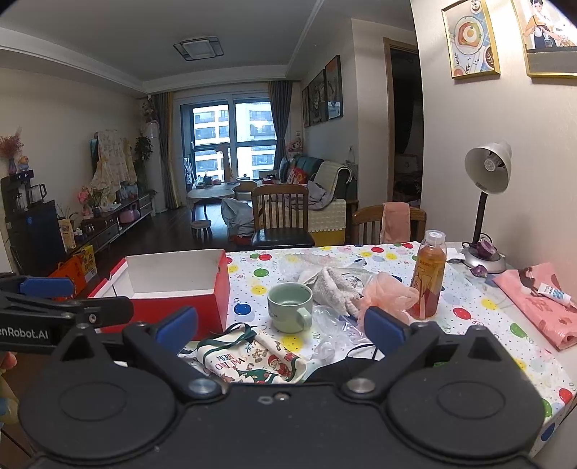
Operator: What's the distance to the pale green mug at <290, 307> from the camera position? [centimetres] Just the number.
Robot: 46.0
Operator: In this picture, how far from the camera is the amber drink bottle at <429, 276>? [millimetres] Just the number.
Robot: 464
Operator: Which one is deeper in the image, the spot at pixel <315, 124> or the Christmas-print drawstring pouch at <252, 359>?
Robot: spot at pixel <315, 124>
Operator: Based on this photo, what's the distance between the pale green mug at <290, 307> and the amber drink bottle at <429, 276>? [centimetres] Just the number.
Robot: 27.4
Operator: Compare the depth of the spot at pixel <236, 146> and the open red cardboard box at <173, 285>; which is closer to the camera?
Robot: open red cardboard box at <173, 285>
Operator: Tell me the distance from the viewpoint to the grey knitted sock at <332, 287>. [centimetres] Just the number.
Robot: 52.2
